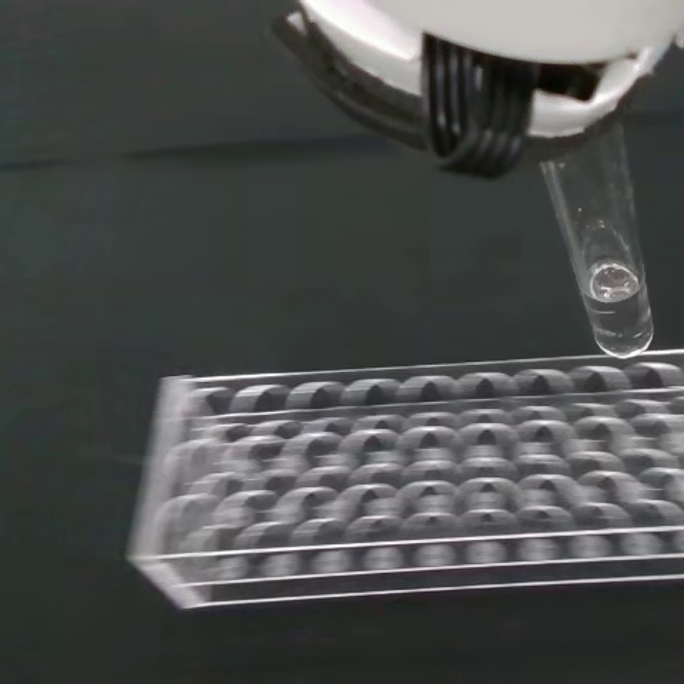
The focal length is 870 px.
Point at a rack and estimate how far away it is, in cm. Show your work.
Pixel: (458, 470)
Opposite edges: (450, 363), (463, 588)
Apparent size = √((463 - 450)² + (588 - 363)²) = 225 px
Actual size ≈ 11.7 cm
Distance from the camera = focal length × actual size / apparent size = 870 × 11.7 / 225 = 45.2 cm
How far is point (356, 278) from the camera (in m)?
0.500
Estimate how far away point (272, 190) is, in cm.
53.9
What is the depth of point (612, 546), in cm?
40.6
